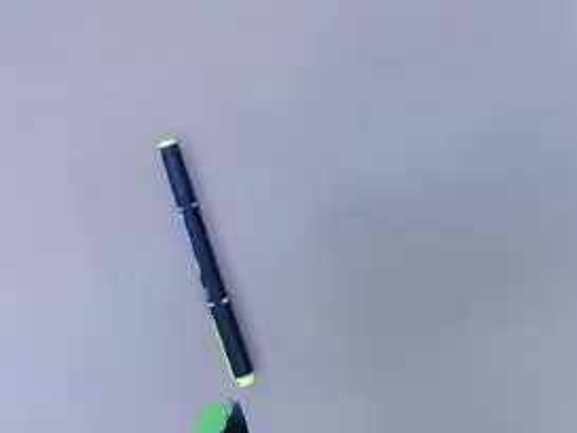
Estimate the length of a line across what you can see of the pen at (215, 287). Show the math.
True span ≈ 13.3 cm
Opposite edges: (165, 140), (247, 382)
Span in the image = √((247 − 165)² + (382 − 140)²) = 256 px
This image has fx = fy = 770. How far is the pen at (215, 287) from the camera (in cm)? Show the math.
Distance from the camera = focal length × true span ÷ span in the image = 770 × 13.3 ÷ 256 = 40.0 cm
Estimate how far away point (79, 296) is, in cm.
39.8
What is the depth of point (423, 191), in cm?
36.5
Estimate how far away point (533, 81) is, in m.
0.35
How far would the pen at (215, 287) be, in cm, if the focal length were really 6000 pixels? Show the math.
Distance from the camera = focal length × true span ÷ span in the image = 6000 × 13.3 ÷ 256 = 311.7 cm
